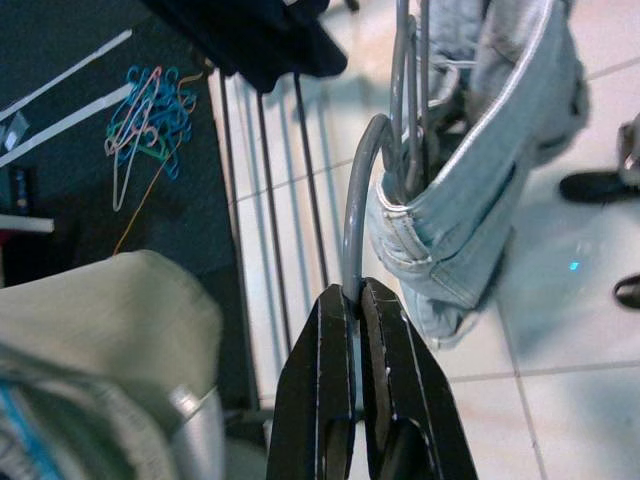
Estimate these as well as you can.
Find how much deeper the surface at x=605, y=318 is than the surface at x=464, y=455 in this image. Write numbers in words.

sixty-nine centimetres

Estimate the distance that separates the surface at x=243, y=284 and the surface at x=464, y=455. Write numbers in words.

one hundred four centimetres

depth from camera for the surface at x=243, y=284
Write numbers in words.

one hundred seven centimetres

I need to know if the surface at x=506, y=342 is closer than 40 centimetres to the camera. Answer yes or no.

no

In terms of depth, which comes first from the camera: the surface at x=137, y=335 or the surface at x=355, y=78?

the surface at x=137, y=335

